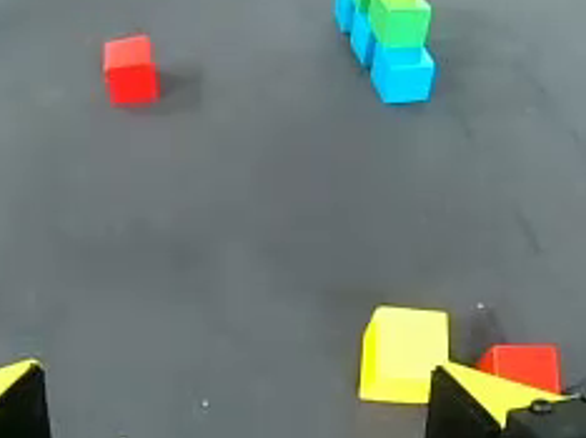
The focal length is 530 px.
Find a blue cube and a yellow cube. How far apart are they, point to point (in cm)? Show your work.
Blue cube: pixel (404, 71), depth ≈ 31.4 cm
Yellow cube: pixel (404, 341), depth ≈ 19.3 cm
Offset in the image plane ≈ 13.5 cm
Depth offset = 31.4 - 19.3 = 12.1 cm
Total distance = sqrt(offset in the image plane^2 + depth offset^2) = sqrt(13.5^2 + 12.1^2) = 18.1 cm
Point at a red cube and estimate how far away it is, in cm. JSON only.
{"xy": [126, 58], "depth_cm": 31.4}
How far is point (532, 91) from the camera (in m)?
0.343
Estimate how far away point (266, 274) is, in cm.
24.9
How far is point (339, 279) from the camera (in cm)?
24.7
